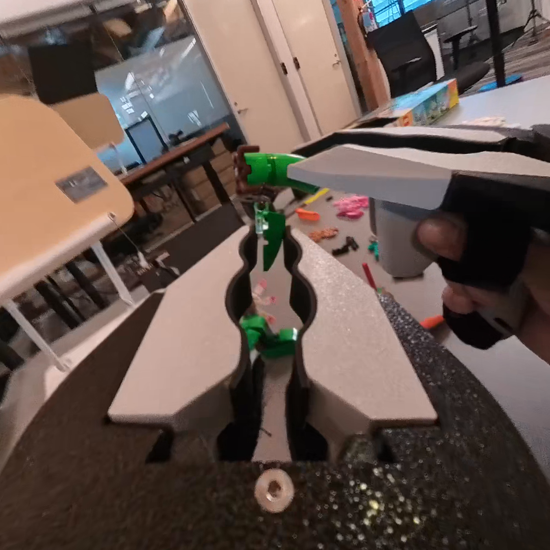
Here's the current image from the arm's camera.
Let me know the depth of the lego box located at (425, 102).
77 cm.
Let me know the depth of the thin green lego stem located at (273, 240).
14 cm.
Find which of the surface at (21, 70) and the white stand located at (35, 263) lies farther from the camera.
The surface at (21, 70).
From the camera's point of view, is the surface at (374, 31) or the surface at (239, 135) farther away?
The surface at (239, 135).
